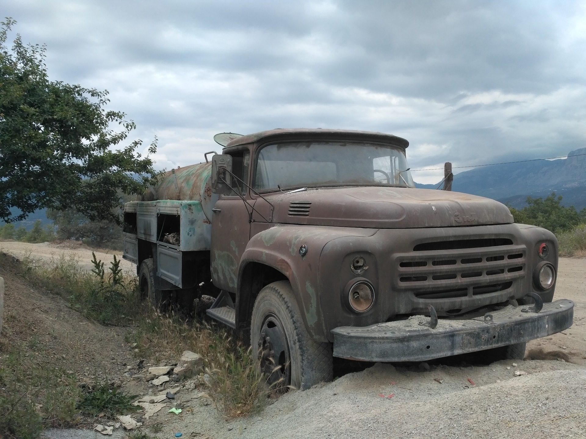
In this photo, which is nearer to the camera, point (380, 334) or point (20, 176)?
point (380, 334)

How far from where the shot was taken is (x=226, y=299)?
17.5 feet

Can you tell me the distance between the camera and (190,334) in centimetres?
572

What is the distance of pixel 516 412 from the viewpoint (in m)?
2.70

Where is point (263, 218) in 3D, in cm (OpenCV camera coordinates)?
(-26, -1, 447)

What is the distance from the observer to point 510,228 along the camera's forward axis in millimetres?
3801

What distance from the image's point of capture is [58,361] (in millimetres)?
4777

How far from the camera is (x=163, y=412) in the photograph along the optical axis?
4.00 meters

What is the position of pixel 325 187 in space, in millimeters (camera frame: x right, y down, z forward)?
(295, -295, 4492)

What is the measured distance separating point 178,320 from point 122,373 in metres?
1.51

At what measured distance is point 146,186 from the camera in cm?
838

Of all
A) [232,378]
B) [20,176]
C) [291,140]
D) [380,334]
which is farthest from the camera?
[20,176]

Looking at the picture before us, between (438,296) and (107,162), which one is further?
(107,162)

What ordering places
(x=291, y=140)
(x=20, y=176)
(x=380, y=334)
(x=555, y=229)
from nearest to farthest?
(x=380, y=334) → (x=291, y=140) → (x=20, y=176) → (x=555, y=229)

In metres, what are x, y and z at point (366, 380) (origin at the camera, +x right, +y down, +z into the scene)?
(0.49, 1.07, 3.29)

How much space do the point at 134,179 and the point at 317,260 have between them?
6138 millimetres

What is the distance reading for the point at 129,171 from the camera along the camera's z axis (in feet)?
28.2

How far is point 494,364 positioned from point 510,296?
0.52m

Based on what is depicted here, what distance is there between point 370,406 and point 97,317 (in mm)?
4838

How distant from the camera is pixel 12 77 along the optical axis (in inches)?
276

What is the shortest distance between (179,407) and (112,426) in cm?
56

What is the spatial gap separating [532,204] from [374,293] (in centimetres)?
4472

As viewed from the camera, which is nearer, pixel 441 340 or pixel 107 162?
pixel 441 340
